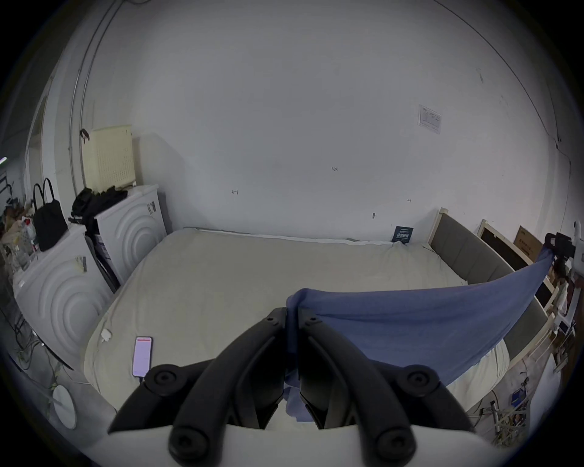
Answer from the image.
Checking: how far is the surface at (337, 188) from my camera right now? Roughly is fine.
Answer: Looking through the camera, the surface at (337, 188) is about 1.09 m away.
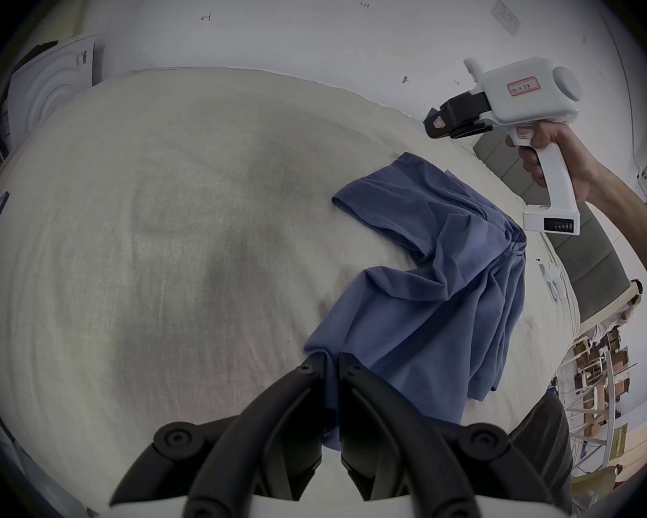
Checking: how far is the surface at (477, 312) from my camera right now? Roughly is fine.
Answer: Looking through the camera, the surface at (477, 312) is about 0.16 m away.
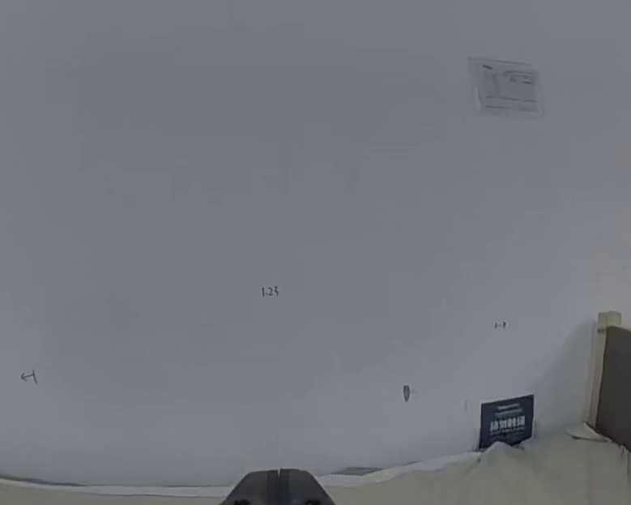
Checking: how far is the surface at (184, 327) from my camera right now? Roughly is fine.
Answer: Looking through the camera, the surface at (184, 327) is about 1.04 m away.
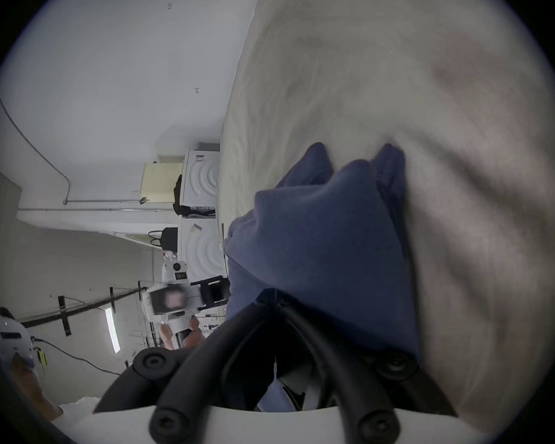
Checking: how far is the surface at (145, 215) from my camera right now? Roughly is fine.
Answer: Looking through the camera, the surface at (145, 215) is about 1.91 m away.
